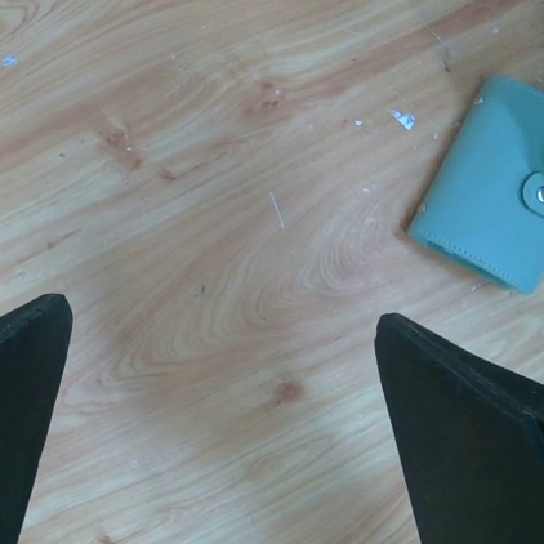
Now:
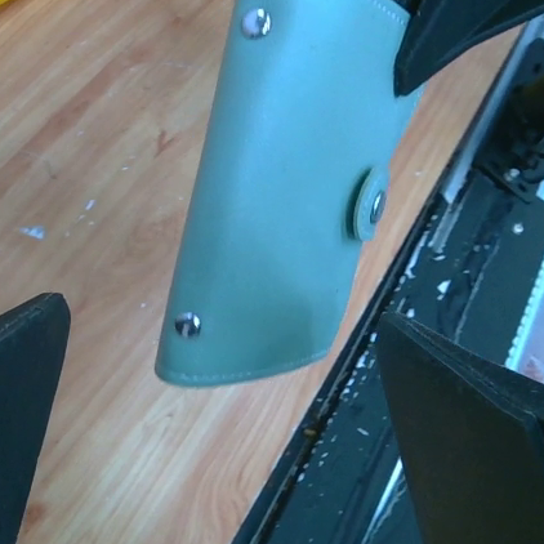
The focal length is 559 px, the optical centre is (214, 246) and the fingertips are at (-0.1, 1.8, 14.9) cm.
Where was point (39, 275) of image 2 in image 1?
[391, 165]
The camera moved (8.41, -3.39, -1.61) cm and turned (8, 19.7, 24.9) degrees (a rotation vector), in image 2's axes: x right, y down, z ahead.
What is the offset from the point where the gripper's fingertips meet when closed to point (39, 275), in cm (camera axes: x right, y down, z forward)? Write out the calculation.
Match in image 1: (391, 165)
Lens distortion: small
With the camera's turn undone = (391, 165) rotated by (-8, -19.7, -24.9) degrees = (167, 220)
Parallax in x = 167 - 39 = 128 px
Pixels from centre = 167 - 214 = -47 px
Depth = (focal length * move right - pixels from centre * move ahead) / parallax = (559 * 8.41 - (-47) * (-1.61)) / 128 = (4701.19 - 75.67) / 128 = 4625.52 / 128 = 36.1 cm
Right of the camera = (x - centre x) * depth / focal length = (39 - 214) * 36.1 / 559 = -11.3 cm
Down from the camera = (y - centre y) * depth / focal length = (275 - 246) * 36.1 / 559 = 1.9 cm
Offset = (right, down, depth) - fingertips = (-11.3, 1.9, 36.1) - (-0.1, 1.8, 14.9) = (-11.2, 0.1, 21.2) cm
Would closing now pinch that exact spot? no
